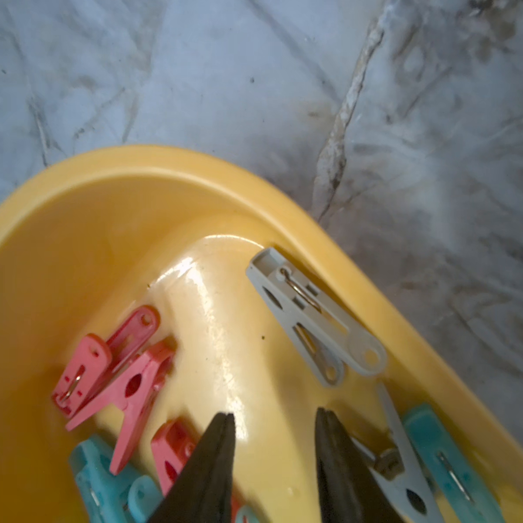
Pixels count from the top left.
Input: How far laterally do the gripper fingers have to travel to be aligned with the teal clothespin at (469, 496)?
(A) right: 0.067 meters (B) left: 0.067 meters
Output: (A)
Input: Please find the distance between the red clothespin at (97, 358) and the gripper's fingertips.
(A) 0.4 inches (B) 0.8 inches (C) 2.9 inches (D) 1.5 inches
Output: (C)
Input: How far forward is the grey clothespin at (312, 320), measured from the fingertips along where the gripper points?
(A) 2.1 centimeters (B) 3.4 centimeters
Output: (A)
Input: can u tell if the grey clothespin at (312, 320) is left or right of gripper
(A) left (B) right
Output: (B)
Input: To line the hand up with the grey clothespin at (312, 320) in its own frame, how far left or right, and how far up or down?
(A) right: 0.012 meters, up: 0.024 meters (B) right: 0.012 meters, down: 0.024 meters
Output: (A)
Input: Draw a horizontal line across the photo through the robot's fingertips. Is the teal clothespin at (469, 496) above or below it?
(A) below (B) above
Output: (A)
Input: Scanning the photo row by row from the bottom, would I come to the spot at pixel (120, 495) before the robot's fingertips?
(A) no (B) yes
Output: (B)
